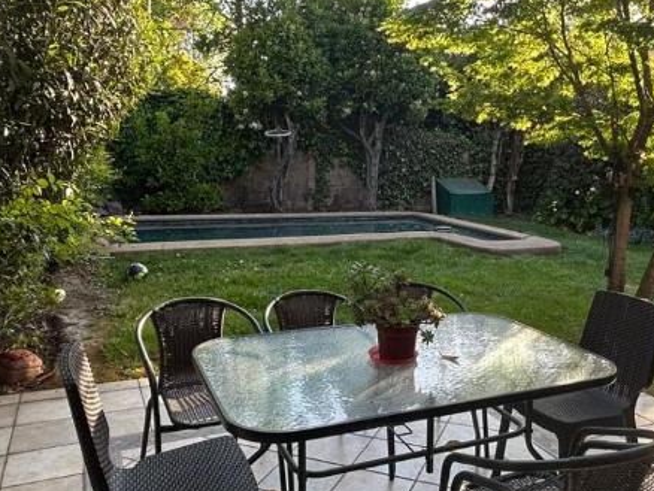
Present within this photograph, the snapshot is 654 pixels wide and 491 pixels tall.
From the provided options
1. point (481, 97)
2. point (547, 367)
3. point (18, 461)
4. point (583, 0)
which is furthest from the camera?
point (481, 97)

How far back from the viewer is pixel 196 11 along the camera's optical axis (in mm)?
11015

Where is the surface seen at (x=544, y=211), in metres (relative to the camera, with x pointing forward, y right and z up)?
(11.64, 4.33, 0.70)

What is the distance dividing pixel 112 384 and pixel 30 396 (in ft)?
1.53

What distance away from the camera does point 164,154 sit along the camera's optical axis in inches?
419

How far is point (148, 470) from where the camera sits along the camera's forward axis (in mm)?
2264

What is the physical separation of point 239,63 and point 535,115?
7.54 m

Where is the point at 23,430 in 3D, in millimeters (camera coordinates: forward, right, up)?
(3540, -1637, -1003)

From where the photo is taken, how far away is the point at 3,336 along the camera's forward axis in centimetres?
441

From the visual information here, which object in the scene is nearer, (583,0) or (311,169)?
(583,0)

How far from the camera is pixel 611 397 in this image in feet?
9.21

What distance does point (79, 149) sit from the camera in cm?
447

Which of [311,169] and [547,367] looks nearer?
[547,367]

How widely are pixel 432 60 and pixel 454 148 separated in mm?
7947

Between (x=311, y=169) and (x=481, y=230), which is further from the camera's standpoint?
(x=311, y=169)

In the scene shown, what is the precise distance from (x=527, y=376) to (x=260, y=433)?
1.07 metres

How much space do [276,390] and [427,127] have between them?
37.2ft

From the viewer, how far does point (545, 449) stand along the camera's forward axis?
3.33m

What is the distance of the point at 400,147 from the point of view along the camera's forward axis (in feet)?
41.5

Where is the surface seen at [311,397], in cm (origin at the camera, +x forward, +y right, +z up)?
(217, -4, -53)

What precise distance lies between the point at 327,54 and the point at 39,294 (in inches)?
338

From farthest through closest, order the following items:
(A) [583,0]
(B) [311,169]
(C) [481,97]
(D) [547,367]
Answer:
(B) [311,169], (C) [481,97], (A) [583,0], (D) [547,367]

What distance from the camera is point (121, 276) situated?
6693 mm
